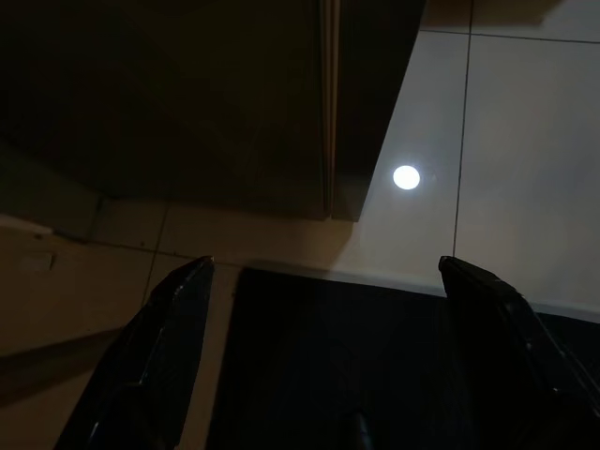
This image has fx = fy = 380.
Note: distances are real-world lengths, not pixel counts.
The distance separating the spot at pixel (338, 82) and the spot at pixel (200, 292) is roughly 171 millimetres.
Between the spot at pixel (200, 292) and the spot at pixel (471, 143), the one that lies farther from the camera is the spot at pixel (471, 143).
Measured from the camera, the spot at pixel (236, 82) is 245 millimetres away.
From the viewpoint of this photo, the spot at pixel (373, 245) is 657 millimetres away.
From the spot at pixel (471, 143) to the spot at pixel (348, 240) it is 294 millimetres.
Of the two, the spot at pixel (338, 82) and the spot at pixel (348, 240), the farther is the spot at pixel (348, 240).
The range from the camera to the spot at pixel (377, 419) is 589 millimetres.
